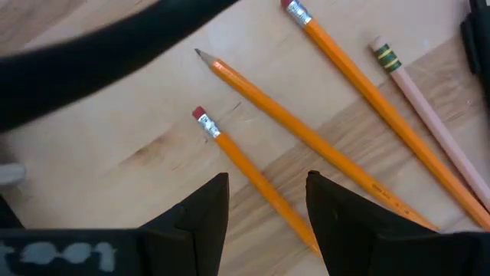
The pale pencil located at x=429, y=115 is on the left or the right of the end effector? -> right
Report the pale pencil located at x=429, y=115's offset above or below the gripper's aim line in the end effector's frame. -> up 2.1 cm
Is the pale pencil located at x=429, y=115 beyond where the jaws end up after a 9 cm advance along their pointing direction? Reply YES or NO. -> NO
